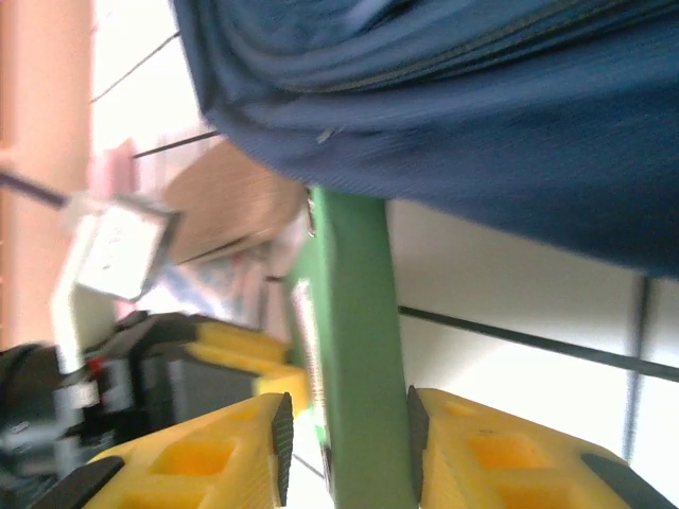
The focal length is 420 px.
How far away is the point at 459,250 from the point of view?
0.16 m

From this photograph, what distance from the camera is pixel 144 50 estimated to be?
0.44 metres

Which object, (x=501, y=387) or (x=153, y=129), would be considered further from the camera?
(x=153, y=129)

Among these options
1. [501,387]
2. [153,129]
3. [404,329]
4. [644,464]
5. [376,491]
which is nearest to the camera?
[376,491]

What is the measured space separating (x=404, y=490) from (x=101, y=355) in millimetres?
135

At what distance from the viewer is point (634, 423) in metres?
0.12

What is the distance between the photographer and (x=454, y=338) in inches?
6.37

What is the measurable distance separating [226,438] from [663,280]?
0.383ft

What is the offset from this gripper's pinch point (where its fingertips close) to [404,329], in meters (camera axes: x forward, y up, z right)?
(0.088, 0.004, 0.026)

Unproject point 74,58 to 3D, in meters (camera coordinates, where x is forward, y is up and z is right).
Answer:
(0.636, 0.307, -0.405)

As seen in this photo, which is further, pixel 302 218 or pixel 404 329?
pixel 302 218

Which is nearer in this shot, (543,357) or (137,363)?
(543,357)

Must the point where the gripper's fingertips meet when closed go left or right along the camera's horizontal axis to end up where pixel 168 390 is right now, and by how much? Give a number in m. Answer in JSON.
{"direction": "left", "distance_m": 0.072}

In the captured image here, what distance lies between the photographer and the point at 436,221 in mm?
168

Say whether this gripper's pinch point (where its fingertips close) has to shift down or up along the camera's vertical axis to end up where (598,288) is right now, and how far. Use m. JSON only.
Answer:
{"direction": "up", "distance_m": 0.025}

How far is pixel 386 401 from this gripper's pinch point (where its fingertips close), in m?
0.009

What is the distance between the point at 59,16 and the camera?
62.3 centimetres

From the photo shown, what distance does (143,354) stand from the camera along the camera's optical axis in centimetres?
17.6

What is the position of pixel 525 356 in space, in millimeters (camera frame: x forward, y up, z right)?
(141, -33, 63)

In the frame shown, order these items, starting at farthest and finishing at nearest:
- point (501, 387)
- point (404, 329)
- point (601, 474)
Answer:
point (404, 329), point (501, 387), point (601, 474)

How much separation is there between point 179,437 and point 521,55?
11.2 centimetres

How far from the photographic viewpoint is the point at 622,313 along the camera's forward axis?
120mm

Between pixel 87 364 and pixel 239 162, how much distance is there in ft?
0.39

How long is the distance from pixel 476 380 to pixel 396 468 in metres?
0.07

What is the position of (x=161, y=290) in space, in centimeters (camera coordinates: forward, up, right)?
(40.7, -3.0, -17.3)

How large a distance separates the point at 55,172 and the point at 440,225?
67.4cm

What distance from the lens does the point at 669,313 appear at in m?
0.11
